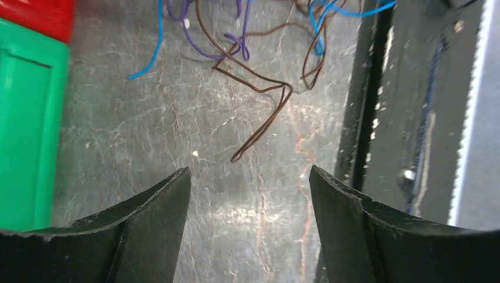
the green tray at pixel [33, 54] sideways distance from gripper:
left: 11.2 cm
the red bin at pixel [46, 16] left/right of gripper:
left
gripper advance to level with the red bin at pixel [46, 16]:
5.6 cm
